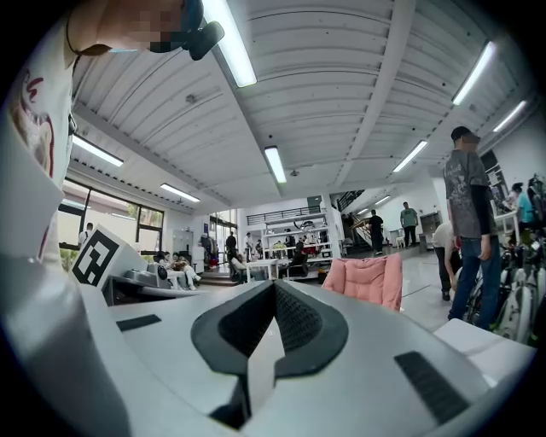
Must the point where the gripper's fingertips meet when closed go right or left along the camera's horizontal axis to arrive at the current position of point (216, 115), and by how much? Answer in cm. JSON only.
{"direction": "left", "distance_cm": 82.3}

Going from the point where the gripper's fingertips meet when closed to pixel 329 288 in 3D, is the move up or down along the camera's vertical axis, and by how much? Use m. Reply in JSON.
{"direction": "down", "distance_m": 0.551}

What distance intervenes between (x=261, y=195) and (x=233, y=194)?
3.131 ft

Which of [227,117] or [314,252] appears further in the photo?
[314,252]

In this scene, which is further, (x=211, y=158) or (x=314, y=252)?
(x=314, y=252)

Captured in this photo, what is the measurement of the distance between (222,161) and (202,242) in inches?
139.26

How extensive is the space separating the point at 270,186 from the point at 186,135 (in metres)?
2.543

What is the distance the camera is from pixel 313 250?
356.2 cm

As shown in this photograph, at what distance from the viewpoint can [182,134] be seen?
1.600 metres

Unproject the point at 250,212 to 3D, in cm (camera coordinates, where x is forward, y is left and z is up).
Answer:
(475.0, 91.3, 17.8)

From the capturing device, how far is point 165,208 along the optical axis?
371.6cm

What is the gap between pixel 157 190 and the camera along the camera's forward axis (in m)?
3.003

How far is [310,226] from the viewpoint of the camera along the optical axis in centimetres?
352.6

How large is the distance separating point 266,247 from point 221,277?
1838 millimetres

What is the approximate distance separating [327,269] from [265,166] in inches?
121.54

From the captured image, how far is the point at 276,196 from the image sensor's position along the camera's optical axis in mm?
4289

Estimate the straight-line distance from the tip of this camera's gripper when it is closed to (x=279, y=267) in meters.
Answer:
3.420

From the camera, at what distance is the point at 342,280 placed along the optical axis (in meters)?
1.005

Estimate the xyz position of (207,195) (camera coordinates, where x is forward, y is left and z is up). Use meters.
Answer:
(3.445, 1.936, 0.655)

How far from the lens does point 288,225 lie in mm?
3887

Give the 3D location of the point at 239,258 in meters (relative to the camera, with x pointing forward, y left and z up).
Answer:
(3.186, 0.919, -1.048)

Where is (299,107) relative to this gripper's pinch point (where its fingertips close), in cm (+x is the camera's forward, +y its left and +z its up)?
(137.9, -36.3, 162.9)

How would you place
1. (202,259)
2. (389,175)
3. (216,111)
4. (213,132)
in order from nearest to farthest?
(216,111), (213,132), (389,175), (202,259)

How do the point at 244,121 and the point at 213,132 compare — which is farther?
the point at 213,132

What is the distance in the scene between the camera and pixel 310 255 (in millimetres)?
3542

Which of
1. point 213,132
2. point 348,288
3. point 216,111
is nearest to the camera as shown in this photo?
point 348,288

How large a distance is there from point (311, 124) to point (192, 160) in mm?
2353
